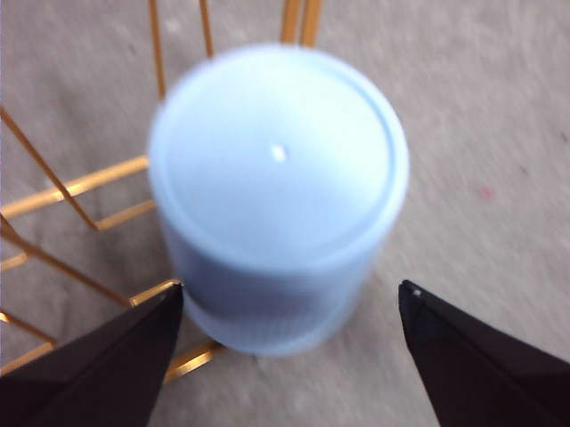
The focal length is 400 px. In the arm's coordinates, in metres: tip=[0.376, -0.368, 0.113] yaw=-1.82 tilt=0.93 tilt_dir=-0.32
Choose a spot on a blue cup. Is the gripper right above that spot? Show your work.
Blue cup: pixel (278, 171)
Where the gripper would land: (291, 295)
Error right in the picture ≈ -0.007 m
Error up in the picture ≈ 0.006 m
Picture right, in the arm's axes = (cos(yaw), sin(yaw)) = (cos(-1.82), sin(-1.82)) = (-0.247, -0.969)
Picture up, in the arm's axes = (-sin(yaw), cos(yaw)) = (0.969, -0.247)
Move = error right × picture right + error up × picture up = -0.007 × (-0.247, -0.969) + 0.006 × (0.969, -0.247) = (0.008, 0.005) m
New position = tip + move = (0.376, -0.368) + (0.008, 0.005) = (0.384, -0.363) m
Distance to move = √(0.008² + 0.005²) = 0.009 m
Lined up (within 0.02 m)? 0.009 < 0.02, so yes
